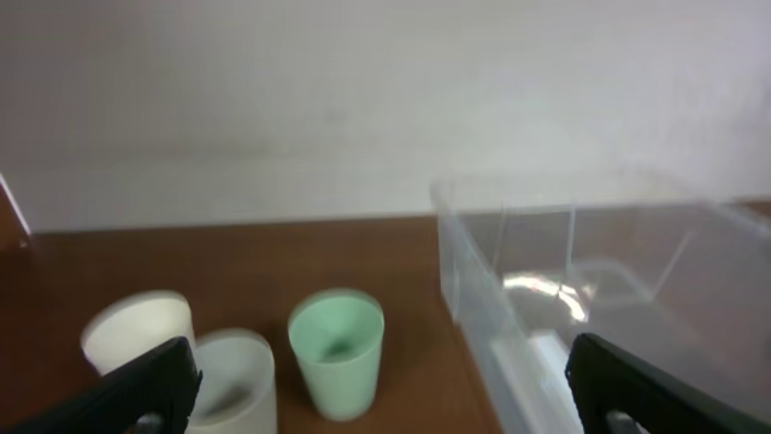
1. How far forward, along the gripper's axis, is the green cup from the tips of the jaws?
about 0.214 m
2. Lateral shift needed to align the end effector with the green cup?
left by 0.047 m
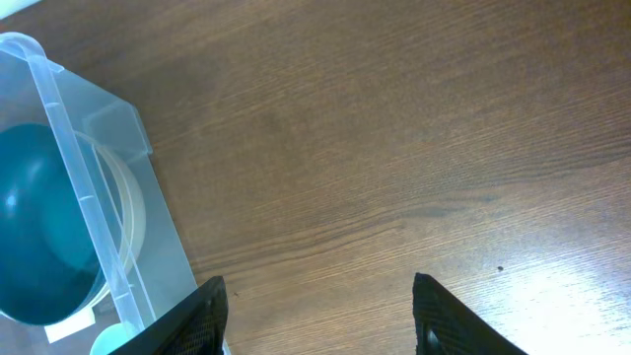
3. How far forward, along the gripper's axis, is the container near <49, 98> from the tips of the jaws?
about 0.185 m
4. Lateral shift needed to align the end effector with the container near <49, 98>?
left by 0.213 m
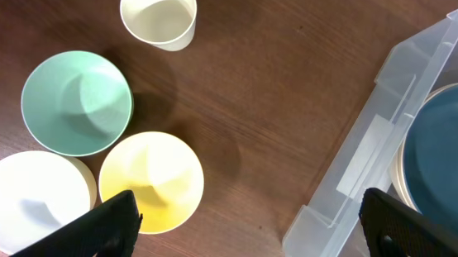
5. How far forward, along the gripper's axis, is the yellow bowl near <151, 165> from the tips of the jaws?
about 0.215 m
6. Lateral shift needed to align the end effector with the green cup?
left by 0.230 m
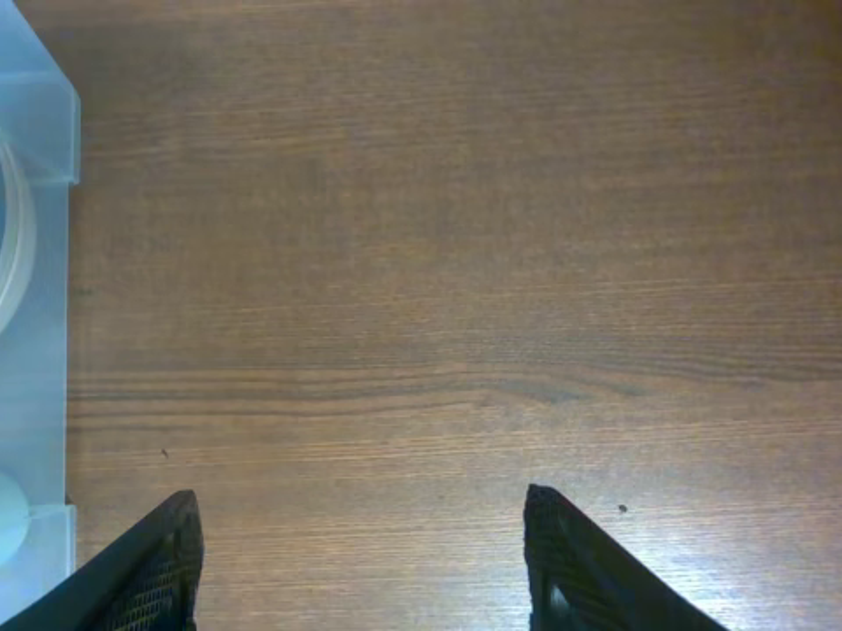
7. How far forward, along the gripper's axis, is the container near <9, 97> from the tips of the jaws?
about 0.233 m
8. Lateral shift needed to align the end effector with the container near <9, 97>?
left by 0.174 m
